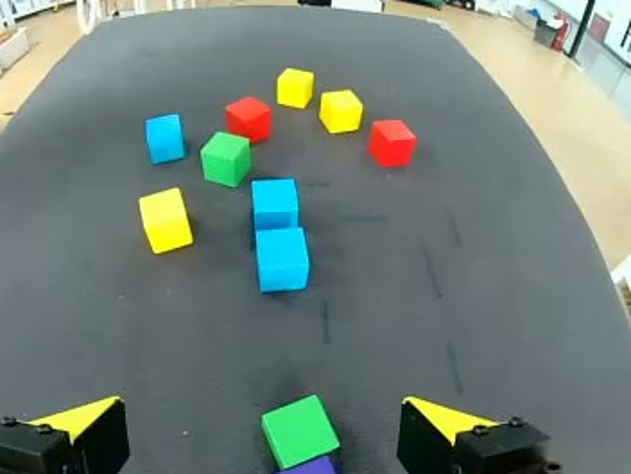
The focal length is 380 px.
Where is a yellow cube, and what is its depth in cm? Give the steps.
Location: (164, 210)
Endpoints: (157, 192), (173, 248)
Size in pixels = sqrt((173 - 157)^2 + (248 - 192)^2) = 58 px
Physical size: about 4.1 cm
Depth = focal length * physical size / size in pixels = 380 * 4.1 / 58 = 26.9 cm
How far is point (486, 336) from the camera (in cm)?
23.4
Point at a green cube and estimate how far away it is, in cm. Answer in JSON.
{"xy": [298, 431], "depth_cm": 17.4}
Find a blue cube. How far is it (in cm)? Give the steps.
Location: (284, 252)
Endpoints: (279, 230), (285, 289)
Size in pixels = sqrt((285 - 279)^2 + (289 - 230)^2) = 59 px
Physical size: about 3.8 cm
Depth = focal length * physical size / size in pixels = 380 * 3.8 / 59 = 24.5 cm
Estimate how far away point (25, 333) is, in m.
0.23
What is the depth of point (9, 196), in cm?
30.2
